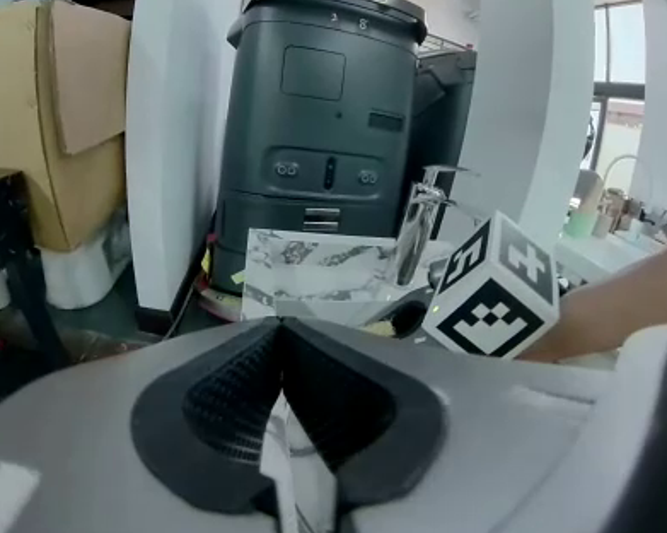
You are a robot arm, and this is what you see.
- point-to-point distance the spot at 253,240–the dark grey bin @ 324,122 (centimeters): 42.0
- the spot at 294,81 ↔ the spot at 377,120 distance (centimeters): 25.2
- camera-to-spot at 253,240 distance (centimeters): 33.7
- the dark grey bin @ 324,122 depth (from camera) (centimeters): 58.1
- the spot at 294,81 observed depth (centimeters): 50.8
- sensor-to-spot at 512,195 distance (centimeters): 51.7
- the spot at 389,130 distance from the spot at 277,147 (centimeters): 32.3
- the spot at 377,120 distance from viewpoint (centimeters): 62.4
